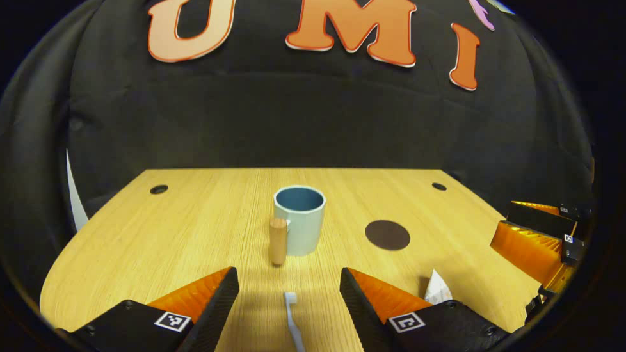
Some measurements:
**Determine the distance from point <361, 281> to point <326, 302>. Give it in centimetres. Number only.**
15.3

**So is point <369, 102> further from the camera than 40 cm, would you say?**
Yes

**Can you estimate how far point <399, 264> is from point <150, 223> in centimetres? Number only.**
49.2

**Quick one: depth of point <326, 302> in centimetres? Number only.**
22.1

